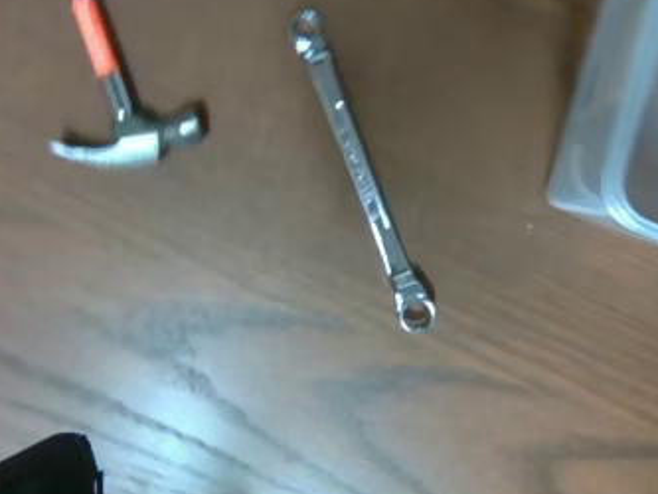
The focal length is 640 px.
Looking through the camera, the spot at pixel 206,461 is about 323 mm away.
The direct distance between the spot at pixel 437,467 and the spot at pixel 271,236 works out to 146 mm.
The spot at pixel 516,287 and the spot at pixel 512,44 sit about 126 mm from each other.
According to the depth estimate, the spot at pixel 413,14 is 321 mm from the camera.
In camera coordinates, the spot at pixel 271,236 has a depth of 321 mm.
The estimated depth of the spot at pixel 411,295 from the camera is 318 mm.
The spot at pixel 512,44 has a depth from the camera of 322 mm.
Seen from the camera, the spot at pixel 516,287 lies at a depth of 325 mm.
